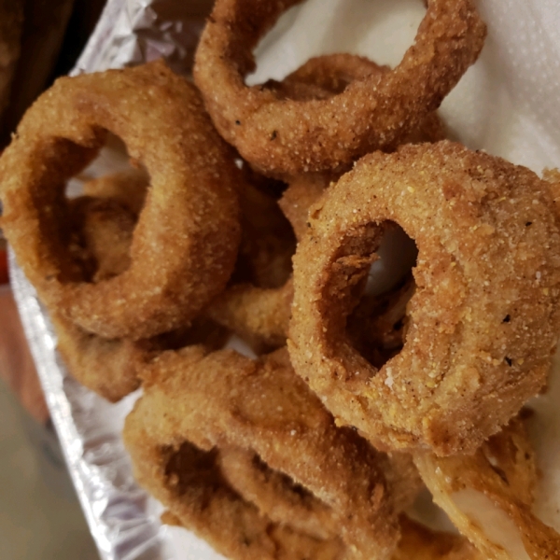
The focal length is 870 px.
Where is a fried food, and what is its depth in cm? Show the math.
Pixel: (267, 440)
Opposite edges: (144, 398), (396, 532)
Size in the image = √((396 - 144)² + (532 - 398)²) = 285 px
Actual size ≈ 7.5 cm
Depth = focal length · actual size / size in the image = 870 · 7.5 / 285 = 22.9 cm
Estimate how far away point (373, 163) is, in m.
0.195
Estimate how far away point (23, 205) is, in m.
0.244
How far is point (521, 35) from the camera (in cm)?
21.1
